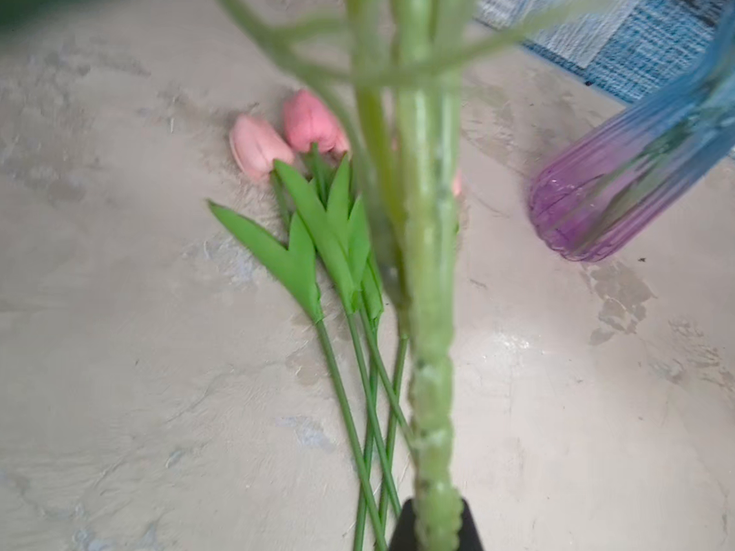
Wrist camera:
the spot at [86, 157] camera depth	12 in
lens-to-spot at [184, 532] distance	10 in
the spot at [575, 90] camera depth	20 in
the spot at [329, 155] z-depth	13 in
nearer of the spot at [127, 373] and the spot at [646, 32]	the spot at [127, 373]
